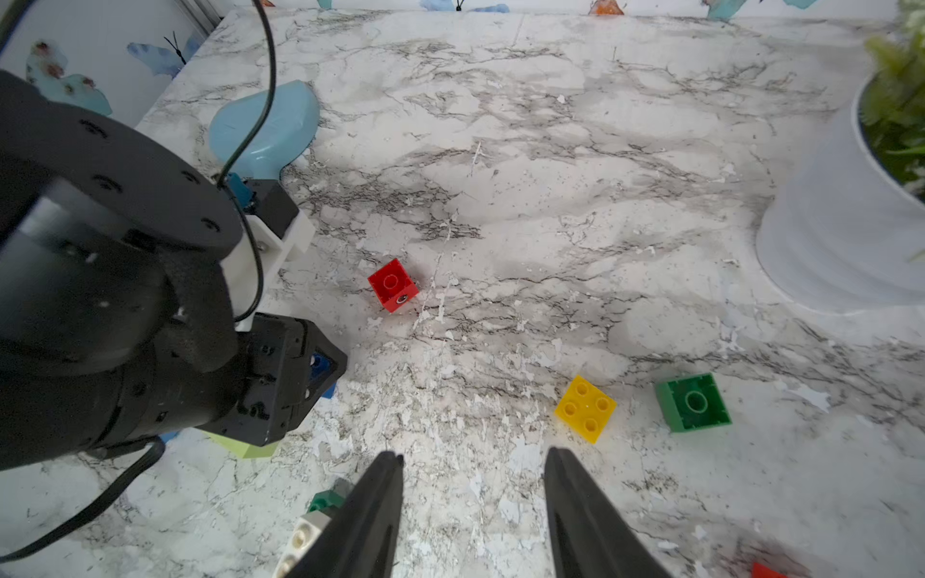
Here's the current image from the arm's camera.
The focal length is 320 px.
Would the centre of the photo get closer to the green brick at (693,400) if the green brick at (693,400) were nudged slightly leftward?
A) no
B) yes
B
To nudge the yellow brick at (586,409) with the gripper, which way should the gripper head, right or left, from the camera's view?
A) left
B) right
B
